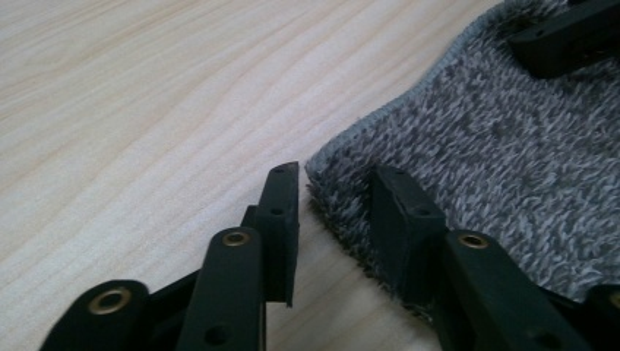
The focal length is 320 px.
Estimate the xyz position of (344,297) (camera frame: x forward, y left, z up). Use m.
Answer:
(0.103, -0.011, -0.040)

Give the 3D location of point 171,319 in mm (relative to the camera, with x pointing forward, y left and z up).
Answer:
(63, 28, -29)

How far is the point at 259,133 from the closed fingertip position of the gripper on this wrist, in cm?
4.1

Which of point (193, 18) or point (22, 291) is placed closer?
point (22, 291)

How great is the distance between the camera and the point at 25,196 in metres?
0.115

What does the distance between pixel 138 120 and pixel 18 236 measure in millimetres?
57

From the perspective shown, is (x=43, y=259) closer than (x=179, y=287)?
No

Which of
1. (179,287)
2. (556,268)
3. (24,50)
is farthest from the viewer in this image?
(24,50)

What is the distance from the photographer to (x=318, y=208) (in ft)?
0.324

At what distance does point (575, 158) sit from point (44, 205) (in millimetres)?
188

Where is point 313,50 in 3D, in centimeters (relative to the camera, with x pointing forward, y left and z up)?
(14.6, -0.2, 5.8)

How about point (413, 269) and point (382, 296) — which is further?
point (382, 296)

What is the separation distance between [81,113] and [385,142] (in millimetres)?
123

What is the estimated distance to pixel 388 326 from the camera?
100 mm

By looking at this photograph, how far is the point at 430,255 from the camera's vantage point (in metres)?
0.072

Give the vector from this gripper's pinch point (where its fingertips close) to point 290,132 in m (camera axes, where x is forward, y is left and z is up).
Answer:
(0.014, 0.018, 0.025)

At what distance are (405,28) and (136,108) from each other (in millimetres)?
128

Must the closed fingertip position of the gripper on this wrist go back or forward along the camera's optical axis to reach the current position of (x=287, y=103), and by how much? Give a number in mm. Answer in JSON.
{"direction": "forward", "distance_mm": 20}

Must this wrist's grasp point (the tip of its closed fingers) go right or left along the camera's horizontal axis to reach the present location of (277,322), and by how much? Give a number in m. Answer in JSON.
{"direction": "left", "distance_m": 0.020}

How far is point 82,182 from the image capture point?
118 mm

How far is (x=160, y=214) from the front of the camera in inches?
4.46

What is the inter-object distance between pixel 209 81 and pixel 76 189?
0.067 metres

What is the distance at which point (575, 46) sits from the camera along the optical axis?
0.105 meters

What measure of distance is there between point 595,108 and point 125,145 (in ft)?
0.600

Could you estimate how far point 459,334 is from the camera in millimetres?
63

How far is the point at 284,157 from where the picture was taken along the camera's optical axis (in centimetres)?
12.3

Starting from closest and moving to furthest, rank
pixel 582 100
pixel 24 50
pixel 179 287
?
pixel 179 287 < pixel 582 100 < pixel 24 50
